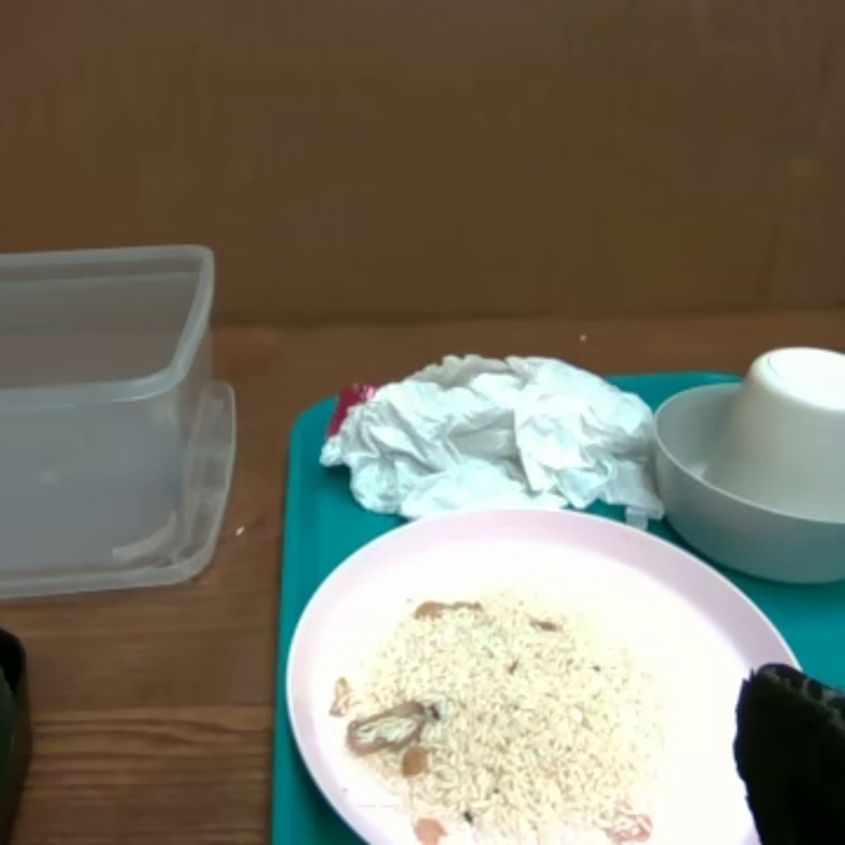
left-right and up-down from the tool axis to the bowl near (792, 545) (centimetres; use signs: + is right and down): [17.2, 11.1]
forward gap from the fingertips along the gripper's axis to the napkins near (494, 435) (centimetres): 28.0
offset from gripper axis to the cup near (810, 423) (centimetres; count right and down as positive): [17.9, 6.5]
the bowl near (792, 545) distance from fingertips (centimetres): 27.9
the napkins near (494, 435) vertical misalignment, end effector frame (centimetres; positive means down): 10.6
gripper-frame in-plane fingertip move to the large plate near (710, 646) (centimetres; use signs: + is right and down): [12.9, 13.4]
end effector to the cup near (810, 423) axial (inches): 8.3
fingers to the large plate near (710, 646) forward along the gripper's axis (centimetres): 15.5
